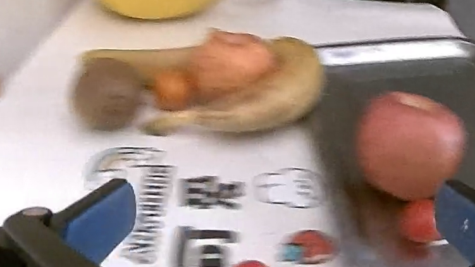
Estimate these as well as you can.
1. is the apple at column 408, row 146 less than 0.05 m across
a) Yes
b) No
b) No
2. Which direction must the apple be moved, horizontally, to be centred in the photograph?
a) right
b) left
b) left
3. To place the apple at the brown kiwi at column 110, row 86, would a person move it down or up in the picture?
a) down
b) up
b) up
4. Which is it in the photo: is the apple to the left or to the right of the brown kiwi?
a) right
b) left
a) right
